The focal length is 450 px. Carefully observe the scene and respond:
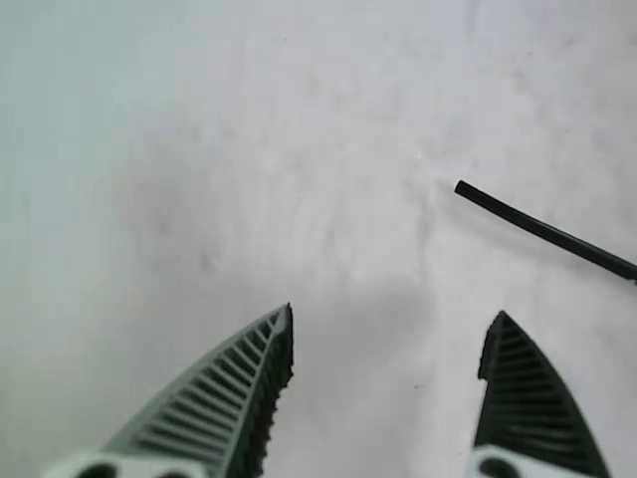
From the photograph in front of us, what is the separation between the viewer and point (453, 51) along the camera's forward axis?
15.2cm

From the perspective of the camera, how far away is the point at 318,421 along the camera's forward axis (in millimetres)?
144

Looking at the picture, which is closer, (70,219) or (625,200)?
(625,200)

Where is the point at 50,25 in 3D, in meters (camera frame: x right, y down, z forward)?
(-0.113, -0.092, 0.199)

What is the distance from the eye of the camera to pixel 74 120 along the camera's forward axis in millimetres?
187

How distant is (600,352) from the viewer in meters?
0.129

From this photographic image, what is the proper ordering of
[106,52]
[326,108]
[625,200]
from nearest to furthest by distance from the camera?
[625,200], [326,108], [106,52]

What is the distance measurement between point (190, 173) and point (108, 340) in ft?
0.222

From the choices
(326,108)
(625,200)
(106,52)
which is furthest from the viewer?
(106,52)

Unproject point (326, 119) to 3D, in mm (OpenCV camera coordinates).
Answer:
(7, -40, 159)

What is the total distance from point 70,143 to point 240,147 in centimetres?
7.5

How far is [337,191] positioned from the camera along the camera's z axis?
0.154 m

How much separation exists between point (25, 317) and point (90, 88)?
0.312 ft

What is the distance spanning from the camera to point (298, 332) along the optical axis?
150mm

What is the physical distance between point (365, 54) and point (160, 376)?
0.439 ft

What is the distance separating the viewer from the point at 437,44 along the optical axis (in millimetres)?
153

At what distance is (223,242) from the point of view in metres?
0.162

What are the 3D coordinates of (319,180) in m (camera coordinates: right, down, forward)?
(0.004, -0.018, 0.157)

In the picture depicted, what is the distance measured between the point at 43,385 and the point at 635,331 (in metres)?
0.197

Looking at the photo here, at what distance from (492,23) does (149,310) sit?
0.503ft

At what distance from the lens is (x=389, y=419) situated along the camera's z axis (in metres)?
0.139

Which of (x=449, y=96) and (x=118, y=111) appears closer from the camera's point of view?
(x=449, y=96)
